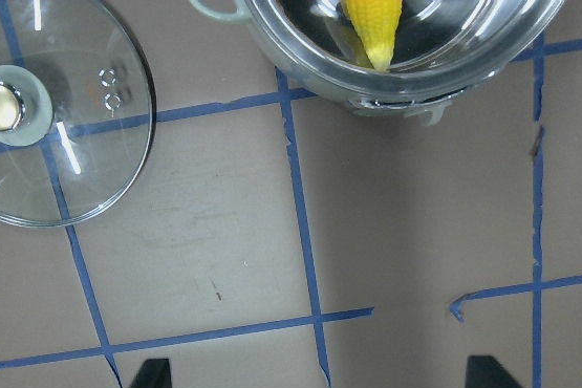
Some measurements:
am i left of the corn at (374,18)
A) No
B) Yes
B
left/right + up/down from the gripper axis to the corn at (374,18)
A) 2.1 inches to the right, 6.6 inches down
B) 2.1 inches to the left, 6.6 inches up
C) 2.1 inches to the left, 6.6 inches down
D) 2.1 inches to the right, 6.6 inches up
D
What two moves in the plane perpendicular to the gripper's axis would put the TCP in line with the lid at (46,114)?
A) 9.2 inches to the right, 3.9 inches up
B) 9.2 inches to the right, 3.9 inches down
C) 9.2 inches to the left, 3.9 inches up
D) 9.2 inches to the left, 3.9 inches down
C
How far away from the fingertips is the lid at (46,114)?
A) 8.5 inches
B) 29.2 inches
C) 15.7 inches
C
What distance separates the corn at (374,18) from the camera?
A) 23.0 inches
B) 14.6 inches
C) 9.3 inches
B
